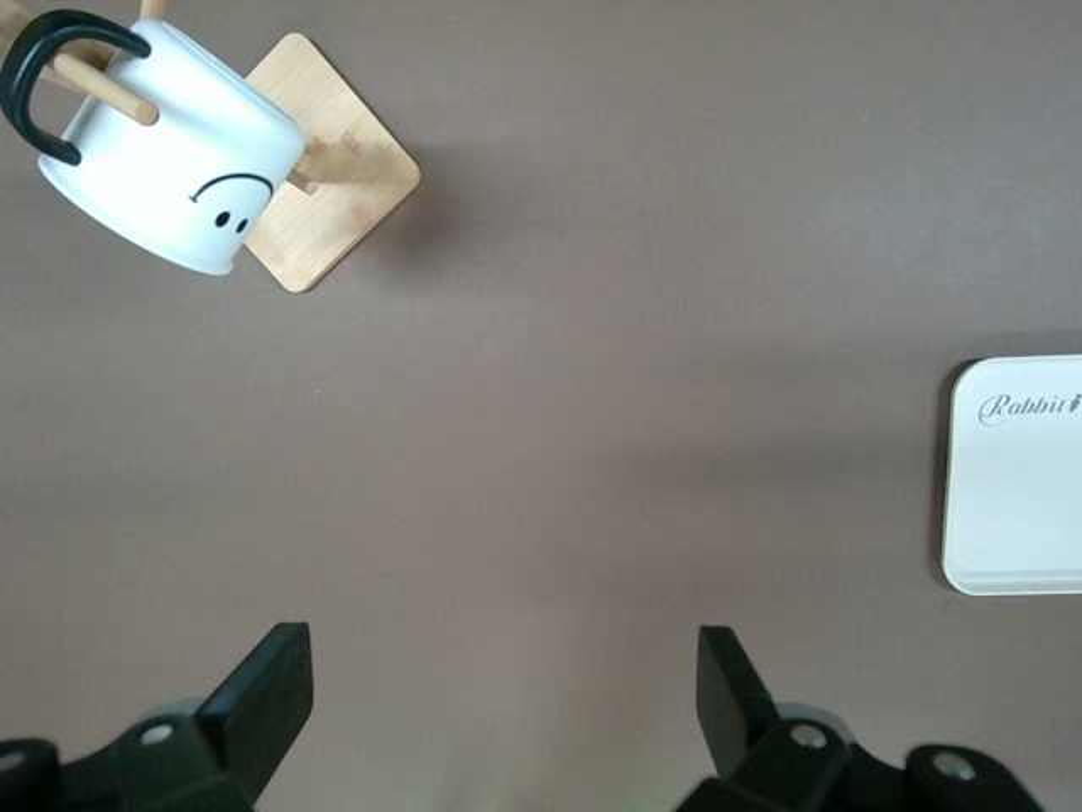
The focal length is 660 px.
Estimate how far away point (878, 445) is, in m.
0.593
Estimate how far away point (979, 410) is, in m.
0.580
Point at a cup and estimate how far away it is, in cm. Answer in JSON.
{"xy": [181, 185], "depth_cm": 30.3}
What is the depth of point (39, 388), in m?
0.623
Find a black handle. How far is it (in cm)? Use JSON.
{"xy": [54, 29], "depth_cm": 26.0}
